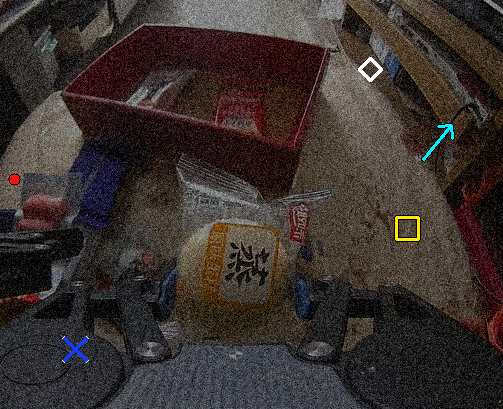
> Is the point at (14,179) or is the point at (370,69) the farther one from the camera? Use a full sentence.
Depth comparison of the point at (14,179) and the point at (370,69): the farther is the point at (370,69).
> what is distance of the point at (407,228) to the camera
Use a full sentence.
The distance from the camera to the point at (407,228) is 10.2 inches.
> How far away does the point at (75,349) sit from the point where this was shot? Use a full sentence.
In camera coordinates, the point at (75,349) has a depth of 1.9 inches.
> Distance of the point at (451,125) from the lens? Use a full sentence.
The camera is separated from the point at (451,125) by 13.6 inches.
